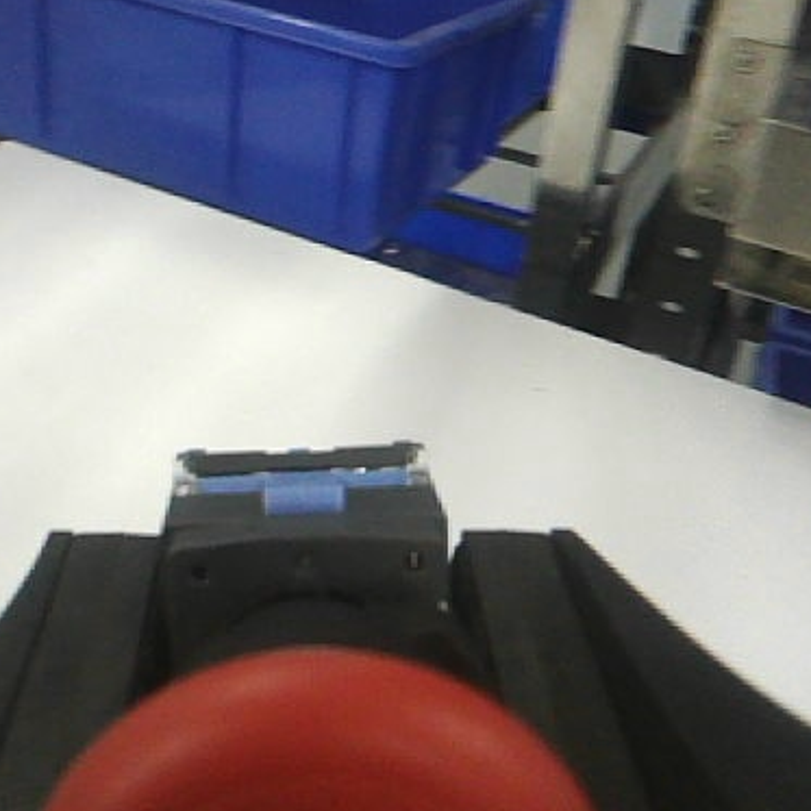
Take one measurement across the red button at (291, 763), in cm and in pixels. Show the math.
True size ≈ 3.4 cm
Opposite edges: (75, 763), (564, 763)
Size in pixels = 564 - 75 = 489 px
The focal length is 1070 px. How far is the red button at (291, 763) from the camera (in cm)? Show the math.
Depth = focal length * true size / size in pixels = 1070 * 3.4 / 489 = 7.4 cm
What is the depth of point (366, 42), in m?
0.765
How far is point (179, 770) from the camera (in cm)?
7.2
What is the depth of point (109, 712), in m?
0.090
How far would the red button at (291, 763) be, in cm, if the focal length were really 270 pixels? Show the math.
Depth = focal length * true size / size in pixels = 270 * 3.4 / 489 = 1.9 cm
